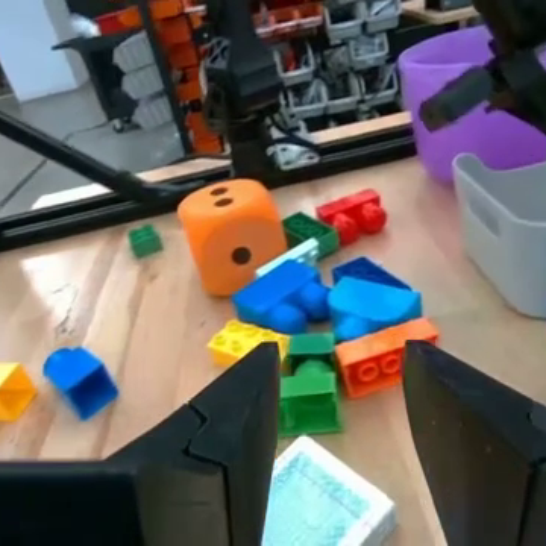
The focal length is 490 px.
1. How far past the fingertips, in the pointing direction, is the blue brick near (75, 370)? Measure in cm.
21 cm
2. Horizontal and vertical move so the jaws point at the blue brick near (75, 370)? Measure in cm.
17 cm to the left; 13 cm down
